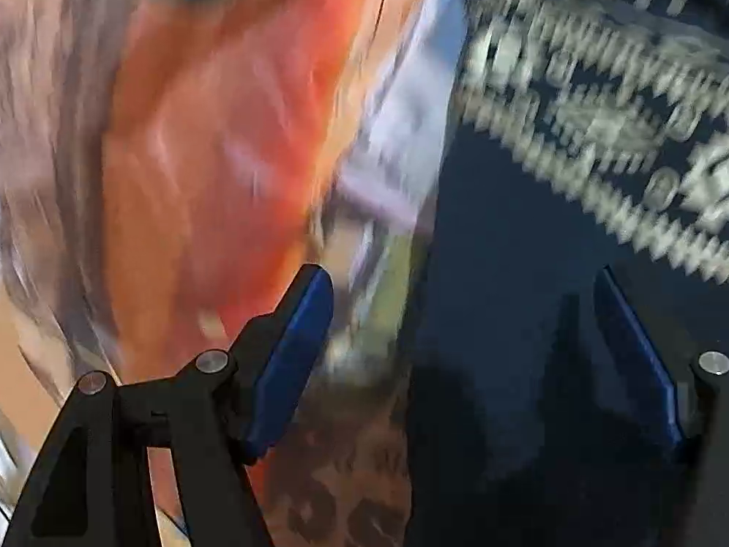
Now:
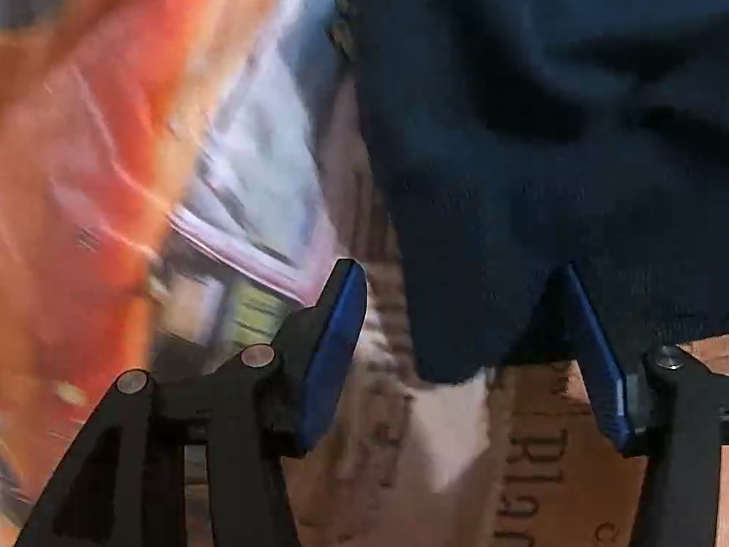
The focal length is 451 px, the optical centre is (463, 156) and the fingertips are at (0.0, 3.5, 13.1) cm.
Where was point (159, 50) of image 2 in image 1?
[324, 37]
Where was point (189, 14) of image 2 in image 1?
[349, 10]
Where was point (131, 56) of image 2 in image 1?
[299, 41]
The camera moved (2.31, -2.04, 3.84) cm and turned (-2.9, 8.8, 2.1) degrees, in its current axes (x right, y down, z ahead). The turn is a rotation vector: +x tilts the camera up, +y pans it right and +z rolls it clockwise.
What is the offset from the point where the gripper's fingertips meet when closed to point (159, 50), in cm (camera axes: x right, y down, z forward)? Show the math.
In image 1: (324, 37)
Lens distortion: too large to triangulate
Depth by eye ≈ 14.7 cm
Right of the camera ≈ -12.2 cm
Down from the camera ≈ -4.2 cm
From the fingertips = (right, down, depth) - fingertips = (-12.2, -4.2, 14.7) - (0.0, 3.5, 13.1) = (-12.2, -7.7, 1.6) cm
Between the fingers? no
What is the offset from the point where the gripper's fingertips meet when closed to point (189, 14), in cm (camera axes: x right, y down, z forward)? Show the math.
In image 1: (349, 10)
Lens distortion: too large to triangulate
Depth by eye ≈ 15.7 cm
Right of the camera ≈ -11.5 cm
Down from the camera ≈ -6.0 cm
From the fingertips = (right, down, depth) - fingertips = (-11.5, -6.0, 15.7) - (0.0, 3.5, 13.1) = (-11.5, -9.5, 2.6) cm
Between the fingers? no
